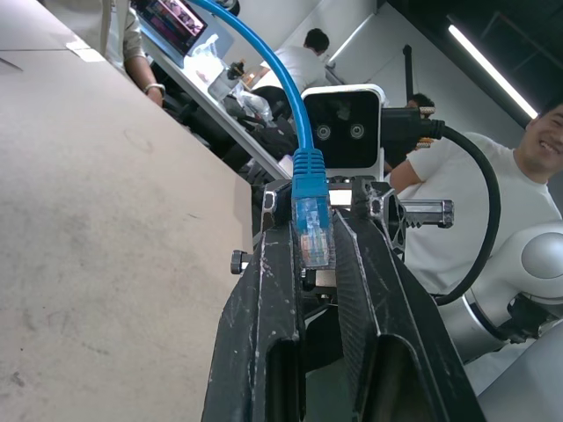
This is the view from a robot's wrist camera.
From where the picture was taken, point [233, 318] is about 6.5 cm away.
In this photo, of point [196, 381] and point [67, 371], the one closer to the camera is point [67, 371].
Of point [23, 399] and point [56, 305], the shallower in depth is point [23, 399].
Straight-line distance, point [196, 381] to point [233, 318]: 23.6 cm.
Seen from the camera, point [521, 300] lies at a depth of 28.8 cm.
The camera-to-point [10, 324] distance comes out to 19.7 cm.
